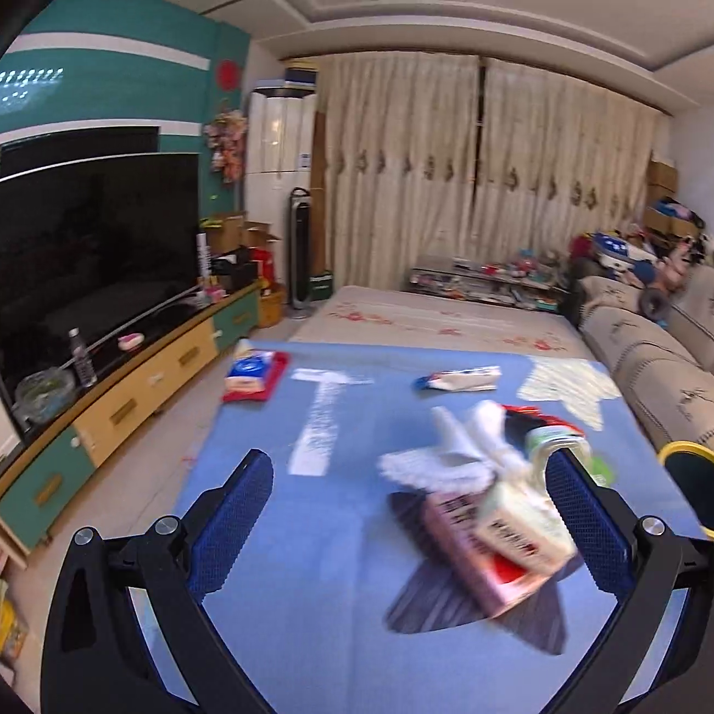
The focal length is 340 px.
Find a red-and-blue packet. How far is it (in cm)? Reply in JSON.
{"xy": [255, 377], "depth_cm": 42.8}
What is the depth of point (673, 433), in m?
0.985
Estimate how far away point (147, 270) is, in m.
1.356
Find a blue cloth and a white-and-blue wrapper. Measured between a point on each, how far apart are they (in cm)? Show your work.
Blue cloth: at (353, 550), depth ≈ 26.3 cm
White-and-blue wrapper: at (458, 379), depth ≈ 48.2 cm
Gap across the image ≈ 18.5 cm
Depth gap = 48.2 − 26.3 = 21.9 cm
Straight-line distance = √(gap across the image² + depth gap²) = √(18.5² + 21.9²) = 28.7 cm
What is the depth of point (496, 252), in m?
2.834
